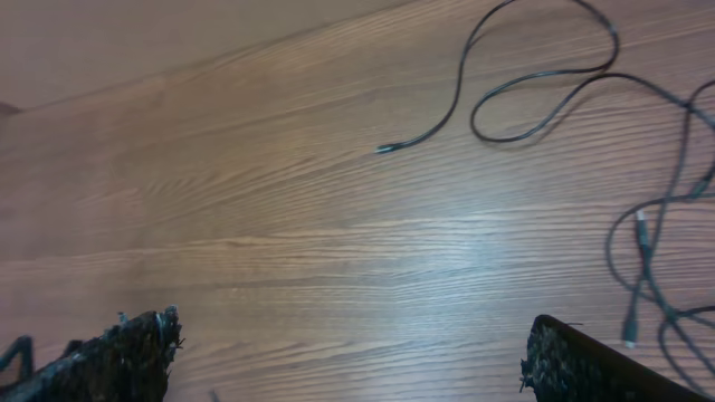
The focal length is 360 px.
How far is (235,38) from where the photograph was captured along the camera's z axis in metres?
0.686

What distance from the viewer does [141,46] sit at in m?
0.701

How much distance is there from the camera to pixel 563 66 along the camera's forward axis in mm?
506

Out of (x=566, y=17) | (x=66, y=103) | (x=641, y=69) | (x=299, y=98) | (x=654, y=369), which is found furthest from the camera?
(x=66, y=103)

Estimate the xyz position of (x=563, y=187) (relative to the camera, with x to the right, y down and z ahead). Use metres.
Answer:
(0.270, -0.016, 0.465)

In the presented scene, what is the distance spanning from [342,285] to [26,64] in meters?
0.806

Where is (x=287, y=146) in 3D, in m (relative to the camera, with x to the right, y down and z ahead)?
(-0.114, -0.089, 0.619)

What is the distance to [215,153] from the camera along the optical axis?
666 millimetres

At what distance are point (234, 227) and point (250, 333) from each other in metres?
0.174

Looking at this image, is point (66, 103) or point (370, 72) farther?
point (66, 103)

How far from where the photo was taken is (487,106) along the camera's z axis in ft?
1.725

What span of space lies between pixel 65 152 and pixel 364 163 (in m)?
0.711

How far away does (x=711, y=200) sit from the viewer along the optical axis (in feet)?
1.353

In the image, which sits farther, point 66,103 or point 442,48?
point 66,103

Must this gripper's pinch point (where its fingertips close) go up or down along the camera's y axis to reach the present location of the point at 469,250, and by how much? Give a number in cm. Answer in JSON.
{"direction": "down", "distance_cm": 3.4}

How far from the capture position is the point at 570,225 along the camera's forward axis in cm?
45.1

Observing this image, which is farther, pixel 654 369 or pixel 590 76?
pixel 590 76

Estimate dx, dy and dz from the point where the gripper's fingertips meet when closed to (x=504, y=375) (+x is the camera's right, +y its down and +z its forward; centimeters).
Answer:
(18.0, 17.7, 33.7)

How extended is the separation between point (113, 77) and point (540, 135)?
33.68 inches

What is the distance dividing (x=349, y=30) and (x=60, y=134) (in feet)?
2.331

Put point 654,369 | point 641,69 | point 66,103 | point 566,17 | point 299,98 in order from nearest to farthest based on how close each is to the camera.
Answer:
point 654,369, point 641,69, point 566,17, point 299,98, point 66,103

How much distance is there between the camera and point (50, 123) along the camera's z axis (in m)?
0.854

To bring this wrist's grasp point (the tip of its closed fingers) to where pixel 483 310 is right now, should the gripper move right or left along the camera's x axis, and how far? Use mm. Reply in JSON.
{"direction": "right", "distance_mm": 163}

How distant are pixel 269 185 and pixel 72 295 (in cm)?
45.5

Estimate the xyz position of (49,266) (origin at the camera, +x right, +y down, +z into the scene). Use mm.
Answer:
(-617, 136, 726)

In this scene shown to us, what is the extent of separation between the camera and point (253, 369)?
0.533 meters

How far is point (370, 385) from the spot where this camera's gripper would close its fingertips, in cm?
43.7
